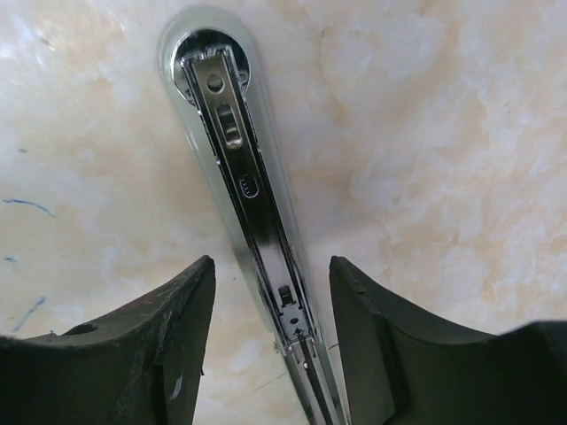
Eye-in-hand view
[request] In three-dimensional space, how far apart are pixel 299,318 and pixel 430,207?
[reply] About 9.0 cm.
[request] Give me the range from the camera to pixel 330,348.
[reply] Its depth is about 21.2 cm.
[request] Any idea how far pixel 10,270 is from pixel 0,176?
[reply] That's roughly 4.3 cm.
